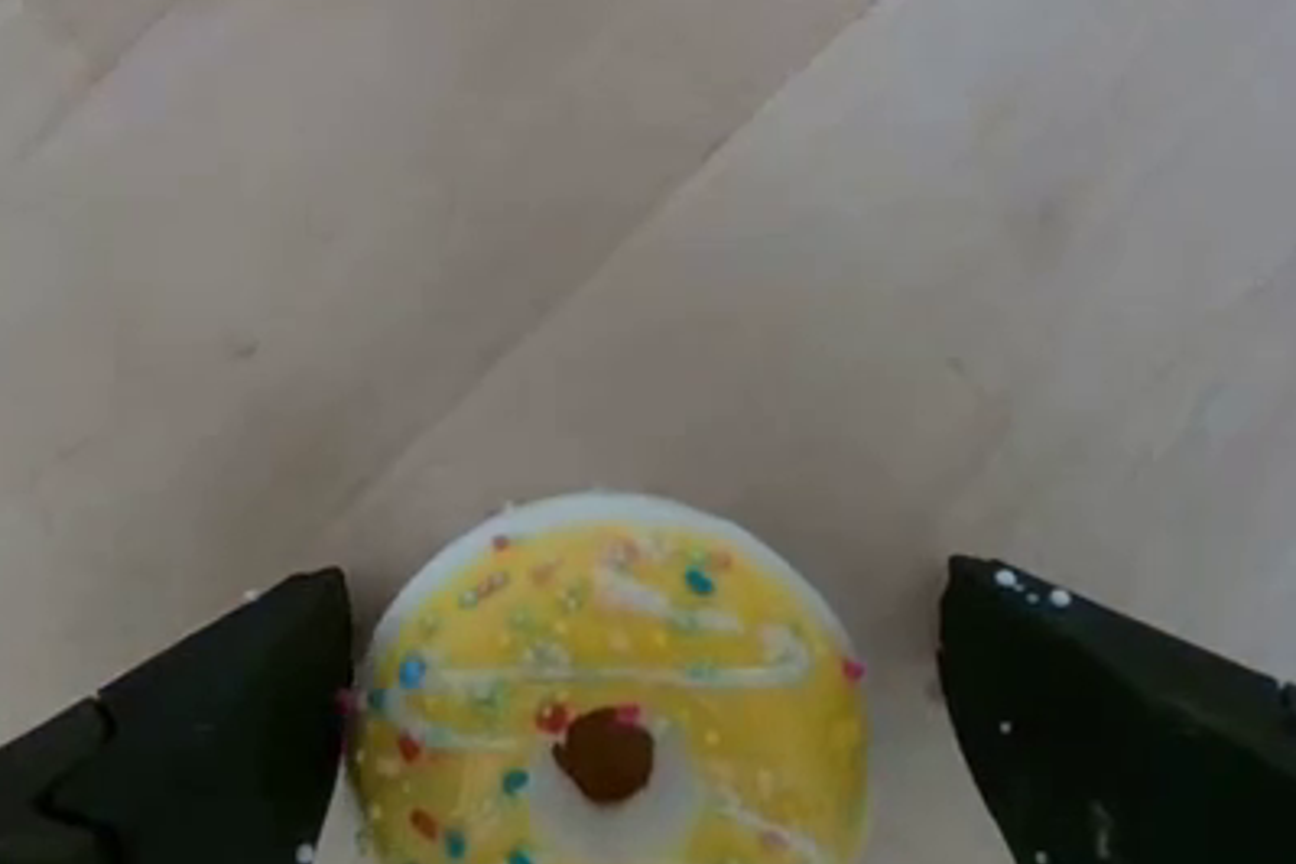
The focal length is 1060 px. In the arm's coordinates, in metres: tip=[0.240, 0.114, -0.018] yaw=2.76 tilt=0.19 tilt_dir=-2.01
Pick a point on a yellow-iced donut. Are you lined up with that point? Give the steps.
Yellow-iced donut: at (605, 738)
Where the gripper would land: (635, 589)
Error right in the image ≈ -0.005 m
Error up in the image ≈ -0.009 m
Image right, in the arm's axes = (cos(yaw), sin(yaw)) = (cos(2.76), sin(2.76)) = (-0.928, 0.372)
Image up, in the arm's axes = (-sin(yaw), cos(yaw)) = (-0.372, -0.928)
Move = error right × image right + error up × image up = -0.005 × (-0.928, 0.372) + (-0.009) × (-0.372, -0.928) = (0.008, 0.006) m
Target = tip + move = (0.240, 0.114) + (0.008, 0.006) = (0.248, 0.120) m
Length of the move = √(0.008² + 0.006²) = 0.010 m
Lined up (within 0.02 m)? 0.010 < 0.02, so yes
